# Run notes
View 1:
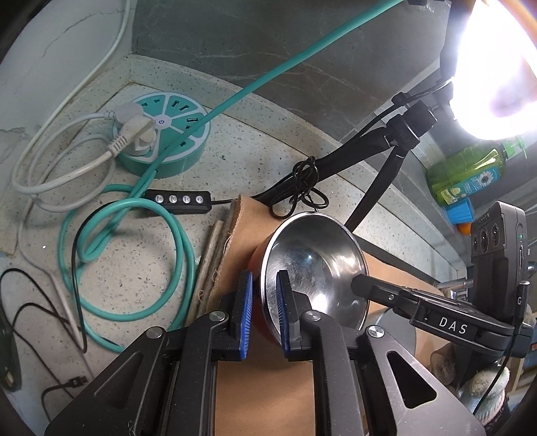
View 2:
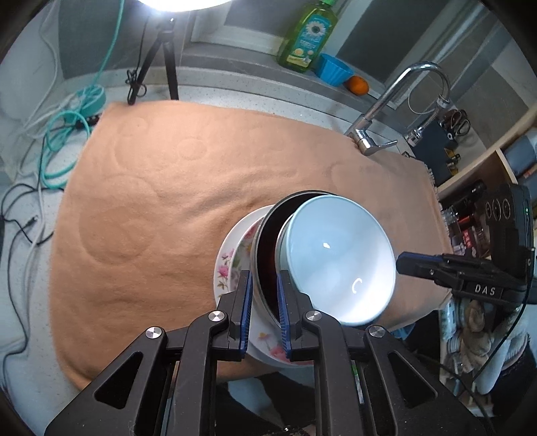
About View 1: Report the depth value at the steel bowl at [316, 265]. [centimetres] 17.3cm
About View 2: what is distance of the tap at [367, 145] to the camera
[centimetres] 41.0cm
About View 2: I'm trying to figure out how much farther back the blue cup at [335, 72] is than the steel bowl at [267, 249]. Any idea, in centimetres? 27.5cm
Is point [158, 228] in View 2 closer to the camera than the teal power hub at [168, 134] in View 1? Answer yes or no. no
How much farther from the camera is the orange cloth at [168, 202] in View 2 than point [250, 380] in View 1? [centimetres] 9.9cm
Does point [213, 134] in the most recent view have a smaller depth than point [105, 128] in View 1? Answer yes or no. no
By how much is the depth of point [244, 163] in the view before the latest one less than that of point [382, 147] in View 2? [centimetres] 15.7cm
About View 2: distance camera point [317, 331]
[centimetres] 7.0cm
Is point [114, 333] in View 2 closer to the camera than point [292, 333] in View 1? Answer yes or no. no
